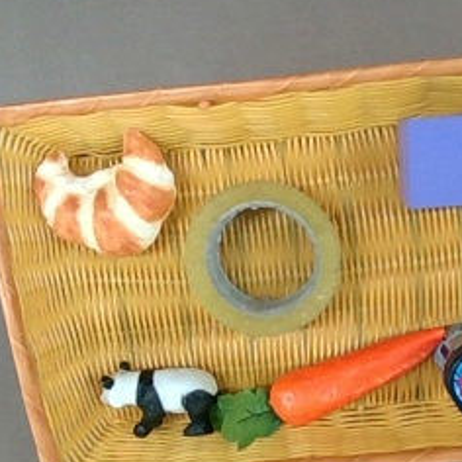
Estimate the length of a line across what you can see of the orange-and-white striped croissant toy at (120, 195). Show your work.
Physical size ≈ 9.4 cm
Edge pixels: (48, 220), (172, 178)
Size in the image = √((172 − 48)² + (220 − 178)²) = 131 px
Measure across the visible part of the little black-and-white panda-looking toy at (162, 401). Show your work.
Physical size ≈ 8.4 cm
Edge pixels: (103, 397), (212, 406)
Size in the image = √((212 − 103)² + (406 − 397)²) = 109 px
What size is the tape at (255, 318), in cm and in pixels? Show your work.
Physical size ≈ 11.1 cm
Edge pixels: (207, 203), (318, 313)
Size in the image = √((318 − 207)² + (313 − 203)²) = 156 px
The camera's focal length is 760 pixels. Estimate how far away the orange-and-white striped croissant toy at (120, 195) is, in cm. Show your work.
Depth = focal length × physical size ÷ size in the image = 760 × 9.4 ÷ 131 = 54.5 cm
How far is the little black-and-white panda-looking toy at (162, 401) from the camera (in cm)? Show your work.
Depth = focal length × physical size ÷ size in the image = 760 × 8.4 ÷ 109 = 58.6 cm
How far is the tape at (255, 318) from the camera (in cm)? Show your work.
Depth = focal length × physical size ÷ size in the image = 760 × 11.1 ÷ 156 = 54.1 cm
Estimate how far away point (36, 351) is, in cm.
55.4
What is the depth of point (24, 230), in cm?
55.0
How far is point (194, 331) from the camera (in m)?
0.60
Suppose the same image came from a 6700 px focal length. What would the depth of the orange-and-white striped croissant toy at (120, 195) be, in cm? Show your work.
Depth = focal length × physical size ÷ size in the image = 6700 × 9.4 ÷ 131 = 480.8 cm
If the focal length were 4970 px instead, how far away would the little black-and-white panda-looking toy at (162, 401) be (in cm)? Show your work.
Depth = focal length × physical size ÷ size in the image = 4970 × 8.4 ÷ 109 = 383.0 cm
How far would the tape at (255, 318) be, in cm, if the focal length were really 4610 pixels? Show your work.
Depth = focal length × physical size ÷ size in the image = 4610 × 11.1 ÷ 156 = 328.0 cm
